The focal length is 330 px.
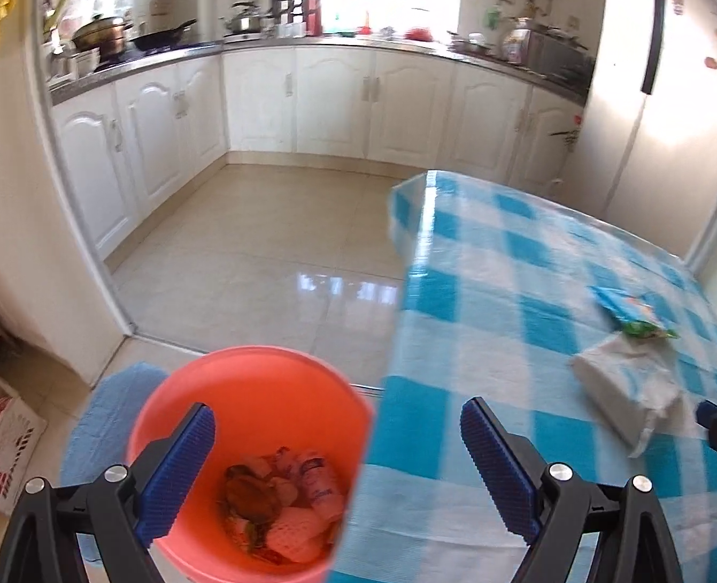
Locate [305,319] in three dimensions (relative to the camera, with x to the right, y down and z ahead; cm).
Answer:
(-16.5, 8.5, 99.9)

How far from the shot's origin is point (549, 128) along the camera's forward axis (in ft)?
4.534

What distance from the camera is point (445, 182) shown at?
42.2cm

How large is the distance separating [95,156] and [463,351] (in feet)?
4.118

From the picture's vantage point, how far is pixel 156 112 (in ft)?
3.446

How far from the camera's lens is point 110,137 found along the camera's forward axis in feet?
2.762

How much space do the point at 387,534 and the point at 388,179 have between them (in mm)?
1839

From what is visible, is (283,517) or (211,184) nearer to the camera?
(283,517)

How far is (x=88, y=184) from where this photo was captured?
805 mm

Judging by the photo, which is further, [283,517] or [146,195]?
[146,195]

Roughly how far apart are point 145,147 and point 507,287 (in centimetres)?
140.9

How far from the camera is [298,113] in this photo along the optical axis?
1583 millimetres

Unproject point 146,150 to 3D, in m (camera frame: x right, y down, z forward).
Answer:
(-0.866, -0.609, 1.064)

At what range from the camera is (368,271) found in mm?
1185

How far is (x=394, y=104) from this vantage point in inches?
58.76

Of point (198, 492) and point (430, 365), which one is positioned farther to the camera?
point (198, 492)

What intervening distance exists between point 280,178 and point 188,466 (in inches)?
71.01

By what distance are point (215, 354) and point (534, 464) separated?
27.2 centimetres

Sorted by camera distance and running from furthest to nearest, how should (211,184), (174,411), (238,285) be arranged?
(211,184) > (238,285) > (174,411)

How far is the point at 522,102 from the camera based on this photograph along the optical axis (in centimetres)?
133.6

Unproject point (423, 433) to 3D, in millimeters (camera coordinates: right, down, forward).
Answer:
(36, 75, 162)

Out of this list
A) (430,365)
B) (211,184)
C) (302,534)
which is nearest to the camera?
(430,365)

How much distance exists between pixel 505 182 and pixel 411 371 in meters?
1.818
